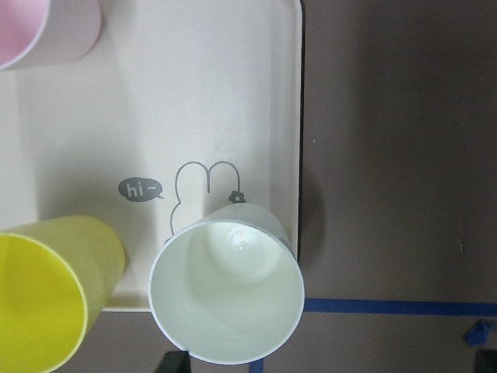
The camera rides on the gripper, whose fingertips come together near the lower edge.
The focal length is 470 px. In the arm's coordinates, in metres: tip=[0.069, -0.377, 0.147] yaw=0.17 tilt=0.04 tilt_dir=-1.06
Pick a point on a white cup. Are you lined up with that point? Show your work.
White cup: pixel (229, 293)
Spot straight below the gripper: (317, 242)
Error right in the picture: about -0.058 m
Error up in the picture: about -0.027 m
Picture right, in the arm's axes = (cos(yaw), sin(yaw)) = (cos(0.17), sin(0.17)) = (0.986, 0.169)
Picture up, in the arm's axes = (-sin(yaw), cos(yaw)) = (-0.169, 0.986)
Move = error right * picture right + error up * picture up = -0.058 * (0.986, 0.169) + (-0.027) * (-0.169, 0.986) = (-0.053, -0.036) m
New position = tip + move = (0.069, -0.377) + (-0.053, -0.036) = (0.016, -0.413) m
Length of the move = sqrt((-0.053)^2 + (-0.036)^2) = 0.064 m
Lined up (within 0.02 m)? 0.064 >= 0.02, so no
